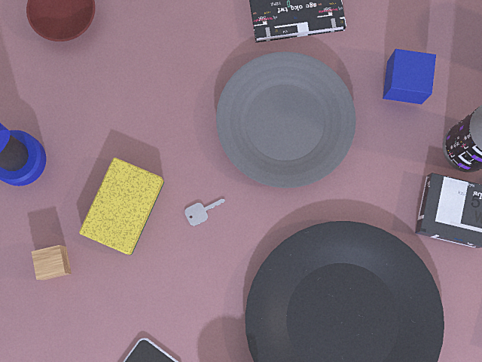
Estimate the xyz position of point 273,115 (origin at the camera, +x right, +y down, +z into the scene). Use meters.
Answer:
(0.044, -0.088, 0.955)

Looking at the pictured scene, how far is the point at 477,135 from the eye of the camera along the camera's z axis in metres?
0.821

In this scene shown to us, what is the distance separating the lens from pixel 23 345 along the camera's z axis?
0.911 meters

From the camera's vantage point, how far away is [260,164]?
938 mm

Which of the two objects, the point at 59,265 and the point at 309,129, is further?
the point at 309,129

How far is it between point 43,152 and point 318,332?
1.415ft

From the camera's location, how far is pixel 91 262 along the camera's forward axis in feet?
3.044

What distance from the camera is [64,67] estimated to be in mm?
969

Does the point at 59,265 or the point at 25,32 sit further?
the point at 25,32

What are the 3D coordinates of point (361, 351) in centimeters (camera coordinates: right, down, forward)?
(15.5, 21.9, 90.8)

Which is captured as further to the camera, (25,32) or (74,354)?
(25,32)

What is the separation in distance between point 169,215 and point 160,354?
0.589ft

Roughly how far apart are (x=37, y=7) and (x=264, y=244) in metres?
0.450

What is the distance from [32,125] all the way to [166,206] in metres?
0.213

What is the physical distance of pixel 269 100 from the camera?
959mm

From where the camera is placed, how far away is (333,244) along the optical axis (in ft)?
3.021

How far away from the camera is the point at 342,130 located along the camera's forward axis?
941mm

